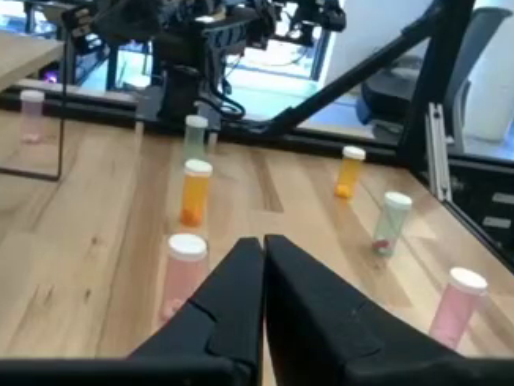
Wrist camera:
With the camera held level facing north, which way from centre lies the pink bottle @ (465, 290), west or east? east
When shrinking the frame from the right edge only, which survives the crop longest, the white cap @ (188, 246) or the pink bottle @ (465, 290)? the white cap
